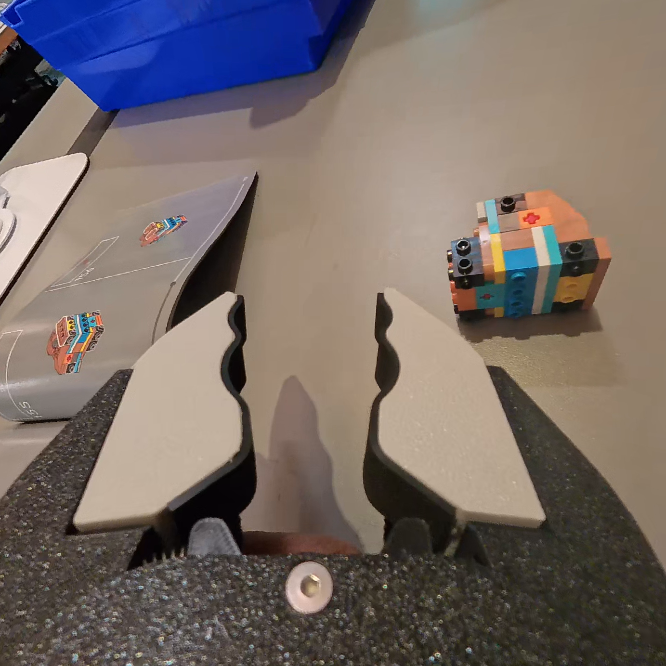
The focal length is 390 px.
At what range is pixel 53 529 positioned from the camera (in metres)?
0.059

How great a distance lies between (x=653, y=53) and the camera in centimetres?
19.2

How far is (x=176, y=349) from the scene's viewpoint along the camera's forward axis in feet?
0.316

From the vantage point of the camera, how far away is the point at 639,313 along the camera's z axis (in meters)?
0.143

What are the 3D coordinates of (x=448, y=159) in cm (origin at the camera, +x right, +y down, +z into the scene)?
(5.9, -9.2, 20.6)

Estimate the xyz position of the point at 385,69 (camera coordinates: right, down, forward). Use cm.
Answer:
(3.4, -18.0, 26.1)

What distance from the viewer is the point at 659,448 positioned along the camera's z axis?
12.5 centimetres

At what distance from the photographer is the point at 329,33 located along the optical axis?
0.290 m

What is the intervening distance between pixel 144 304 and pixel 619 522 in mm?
179

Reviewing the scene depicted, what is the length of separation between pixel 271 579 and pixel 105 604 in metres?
0.021

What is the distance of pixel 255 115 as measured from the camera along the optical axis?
0.955 feet

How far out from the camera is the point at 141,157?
0.326 meters

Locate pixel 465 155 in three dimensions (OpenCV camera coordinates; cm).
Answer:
(6.7, -9.3, 20.3)

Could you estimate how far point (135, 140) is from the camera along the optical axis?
344 millimetres

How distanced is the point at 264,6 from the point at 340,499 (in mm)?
301
